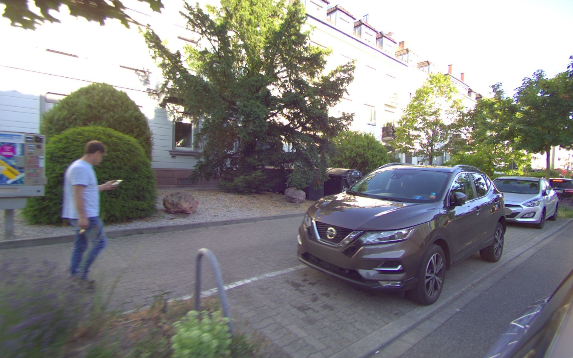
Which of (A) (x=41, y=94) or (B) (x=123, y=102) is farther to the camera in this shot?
(A) (x=41, y=94)

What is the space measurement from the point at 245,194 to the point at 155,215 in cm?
390

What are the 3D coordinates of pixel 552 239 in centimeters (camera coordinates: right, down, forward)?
(644, 146, 706)

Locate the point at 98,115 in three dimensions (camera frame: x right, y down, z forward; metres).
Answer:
(-5.36, -1.69, 8.64)

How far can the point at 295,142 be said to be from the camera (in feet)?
34.3

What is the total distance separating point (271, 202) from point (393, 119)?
66.0ft

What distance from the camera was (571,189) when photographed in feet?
48.5

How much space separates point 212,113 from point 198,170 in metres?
3.58

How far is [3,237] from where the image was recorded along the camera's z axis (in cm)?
490

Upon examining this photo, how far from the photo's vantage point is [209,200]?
31.7 ft

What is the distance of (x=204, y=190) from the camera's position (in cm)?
1219

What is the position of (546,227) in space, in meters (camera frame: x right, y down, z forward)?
(7.60, 1.44, 8.53)

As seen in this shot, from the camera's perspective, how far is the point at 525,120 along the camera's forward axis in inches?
486

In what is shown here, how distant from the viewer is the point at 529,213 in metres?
8.62

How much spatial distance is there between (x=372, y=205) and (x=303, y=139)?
6084 mm

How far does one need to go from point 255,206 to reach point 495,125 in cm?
1120

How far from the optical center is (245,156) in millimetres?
10831

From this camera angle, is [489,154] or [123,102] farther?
[489,154]

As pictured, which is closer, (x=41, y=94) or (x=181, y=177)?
(x=41, y=94)

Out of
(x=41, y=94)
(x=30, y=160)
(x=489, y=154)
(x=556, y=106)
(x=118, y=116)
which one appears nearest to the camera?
(x=30, y=160)

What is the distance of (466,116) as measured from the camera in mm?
20824

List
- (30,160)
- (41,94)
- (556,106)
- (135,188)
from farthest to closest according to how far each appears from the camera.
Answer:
(556,106) → (41,94) → (135,188) → (30,160)

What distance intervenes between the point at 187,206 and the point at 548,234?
9.14 meters
